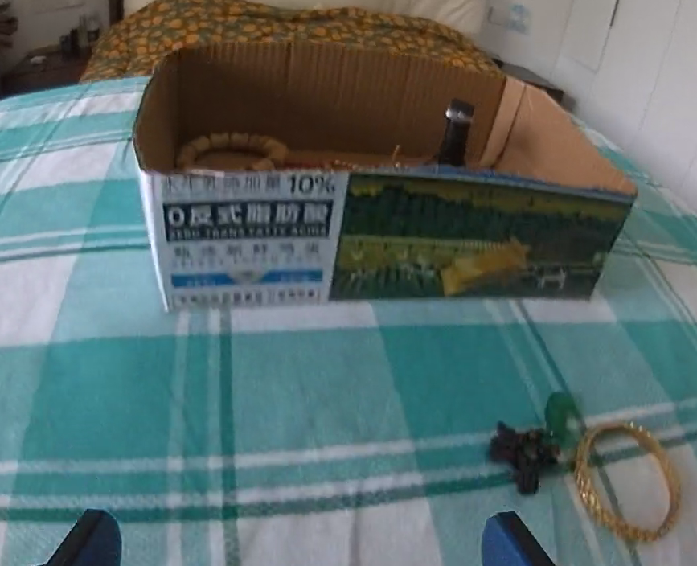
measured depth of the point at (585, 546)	175 mm
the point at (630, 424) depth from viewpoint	226 mm
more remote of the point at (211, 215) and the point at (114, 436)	the point at (211, 215)
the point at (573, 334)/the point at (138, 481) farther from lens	the point at (573, 334)
